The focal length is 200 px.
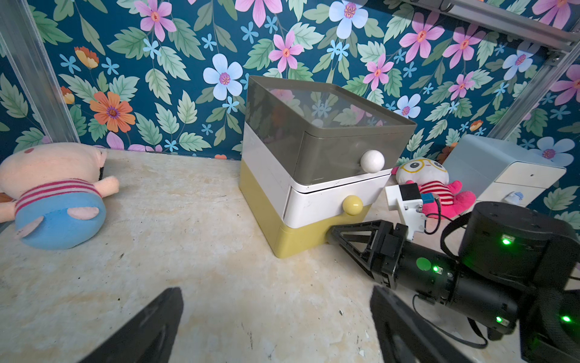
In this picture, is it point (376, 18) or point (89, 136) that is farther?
point (89, 136)

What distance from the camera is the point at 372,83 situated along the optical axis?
20.69 inches

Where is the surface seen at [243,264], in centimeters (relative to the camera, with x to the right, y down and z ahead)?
(-5.8, 11.9, 31.4)

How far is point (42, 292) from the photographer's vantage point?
0.237m

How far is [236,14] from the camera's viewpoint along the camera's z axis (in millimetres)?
407

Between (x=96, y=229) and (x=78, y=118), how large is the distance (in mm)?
331

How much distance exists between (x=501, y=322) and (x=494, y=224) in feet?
0.309

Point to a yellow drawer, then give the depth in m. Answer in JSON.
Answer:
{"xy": [301, 236], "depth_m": 0.312}

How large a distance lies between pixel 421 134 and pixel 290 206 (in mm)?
583

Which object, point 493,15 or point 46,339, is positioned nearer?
point 46,339

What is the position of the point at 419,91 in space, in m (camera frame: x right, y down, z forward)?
(0.382, -0.233, 0.557)

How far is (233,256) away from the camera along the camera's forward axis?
32.2 cm

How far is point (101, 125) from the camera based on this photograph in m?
0.475

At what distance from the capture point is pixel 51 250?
0.274 m

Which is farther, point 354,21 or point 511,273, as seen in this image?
point 354,21

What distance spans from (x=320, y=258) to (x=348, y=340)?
113 millimetres

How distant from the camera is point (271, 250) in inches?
13.54

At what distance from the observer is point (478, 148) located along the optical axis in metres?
0.500
